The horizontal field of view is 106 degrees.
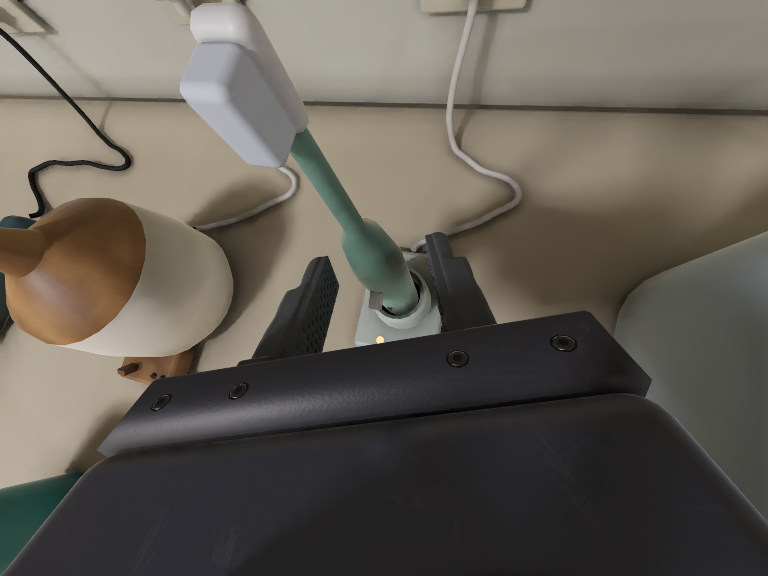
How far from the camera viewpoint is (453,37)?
233mm

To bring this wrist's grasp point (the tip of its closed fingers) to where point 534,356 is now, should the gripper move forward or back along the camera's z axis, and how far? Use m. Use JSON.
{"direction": "back", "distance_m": 0.099}

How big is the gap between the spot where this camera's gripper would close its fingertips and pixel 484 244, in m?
0.138

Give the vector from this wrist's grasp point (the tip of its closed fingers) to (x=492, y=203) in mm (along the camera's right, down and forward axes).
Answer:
(100, -62, 108)

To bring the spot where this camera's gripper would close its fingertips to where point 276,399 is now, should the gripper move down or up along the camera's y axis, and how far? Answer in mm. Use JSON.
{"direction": "down", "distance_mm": 38}

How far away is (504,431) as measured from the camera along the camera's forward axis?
0.046m

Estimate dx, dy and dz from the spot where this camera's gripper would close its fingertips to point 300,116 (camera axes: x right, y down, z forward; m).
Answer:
(-0.014, -0.019, -0.099)

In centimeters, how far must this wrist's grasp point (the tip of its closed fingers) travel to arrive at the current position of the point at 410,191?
15.2

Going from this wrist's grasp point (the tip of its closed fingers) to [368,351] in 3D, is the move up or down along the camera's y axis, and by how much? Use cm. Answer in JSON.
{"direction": "down", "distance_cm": 2.9}

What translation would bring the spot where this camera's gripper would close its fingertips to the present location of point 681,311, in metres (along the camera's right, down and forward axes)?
(0.165, 0.027, 0.004)

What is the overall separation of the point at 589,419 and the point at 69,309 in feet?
0.878

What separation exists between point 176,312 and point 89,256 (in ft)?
0.201

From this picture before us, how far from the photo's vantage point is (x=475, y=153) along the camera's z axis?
27.8 cm

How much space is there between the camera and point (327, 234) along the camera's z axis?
0.287 metres

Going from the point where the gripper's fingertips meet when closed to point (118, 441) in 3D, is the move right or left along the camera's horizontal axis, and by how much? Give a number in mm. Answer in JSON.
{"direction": "left", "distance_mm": 56}

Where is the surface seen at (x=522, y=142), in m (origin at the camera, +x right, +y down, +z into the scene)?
(0.129, -0.136, 0.272)

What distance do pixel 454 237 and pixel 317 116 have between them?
0.684 ft

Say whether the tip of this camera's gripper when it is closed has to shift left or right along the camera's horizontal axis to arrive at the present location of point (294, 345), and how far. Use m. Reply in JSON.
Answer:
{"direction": "left", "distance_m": 0.028}

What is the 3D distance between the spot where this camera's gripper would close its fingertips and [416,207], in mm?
140

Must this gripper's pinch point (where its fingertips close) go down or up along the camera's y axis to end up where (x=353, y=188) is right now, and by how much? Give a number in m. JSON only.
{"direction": "up", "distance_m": 0.086}
